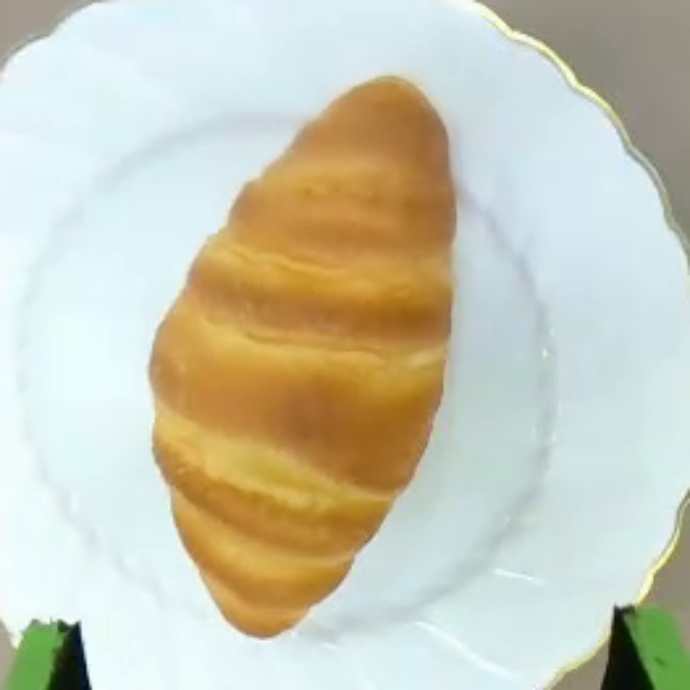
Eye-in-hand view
**Question:** Which side of centre, right or left, is the only one the part of the round white plate located at 77,182 is present in? Return JSON.
**Answer:** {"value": "left"}

**Question:** If a gripper is opened to exactly fit the round white plate located at 77,182 and then used on the croissant, would the opening be too wide or too narrow? Return JSON.
**Answer:** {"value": "too wide"}

**Question:** Suppose a robot must pull the round white plate located at 77,182, not push it, so it lines up with the image centre. Which side of the round white plate located at 77,182 should the gripper hold, left or right? Return JSON.
**Answer:** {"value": "right"}

**Question:** Would the round white plate located at 77,182 slide through a gap that the croissant only barely fits through? Return JSON.
**Answer:** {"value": "no"}

